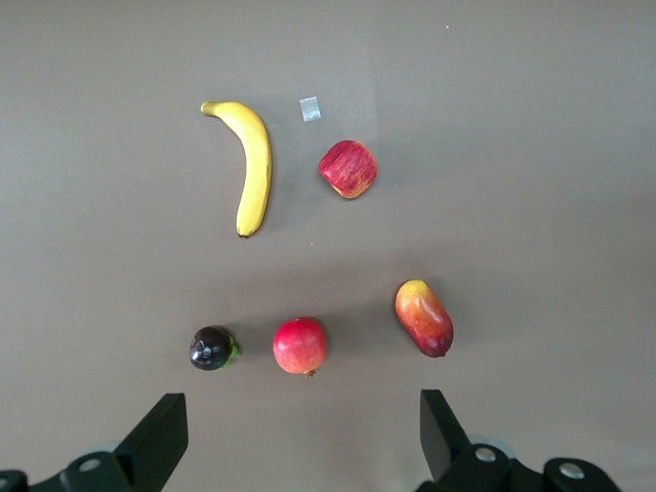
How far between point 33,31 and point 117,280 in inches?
13.93

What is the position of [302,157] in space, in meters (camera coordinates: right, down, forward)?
(-0.040, -0.133, 0.566)

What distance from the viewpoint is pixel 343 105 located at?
553 millimetres

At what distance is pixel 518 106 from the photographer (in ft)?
1.817

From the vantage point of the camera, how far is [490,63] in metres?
0.544

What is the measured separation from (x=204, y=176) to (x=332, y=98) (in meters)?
0.213

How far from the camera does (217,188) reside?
0.572 meters

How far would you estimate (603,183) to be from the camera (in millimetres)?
573

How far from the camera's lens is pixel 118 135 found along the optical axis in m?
0.557

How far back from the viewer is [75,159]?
1.842 ft

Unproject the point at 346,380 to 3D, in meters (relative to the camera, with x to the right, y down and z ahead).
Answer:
(0.025, 0.206, 0.627)

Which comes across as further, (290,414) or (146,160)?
(290,414)

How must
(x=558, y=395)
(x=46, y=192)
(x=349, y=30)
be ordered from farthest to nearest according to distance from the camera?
(x=558, y=395), (x=46, y=192), (x=349, y=30)

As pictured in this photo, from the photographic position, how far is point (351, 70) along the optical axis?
21.46 inches

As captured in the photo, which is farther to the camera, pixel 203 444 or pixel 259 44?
pixel 203 444

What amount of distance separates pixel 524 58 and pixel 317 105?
292 millimetres

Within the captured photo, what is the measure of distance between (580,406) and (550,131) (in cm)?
44.0

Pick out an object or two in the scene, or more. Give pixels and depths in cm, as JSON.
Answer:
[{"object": "fruits", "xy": [299, 346], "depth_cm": 54.5}]
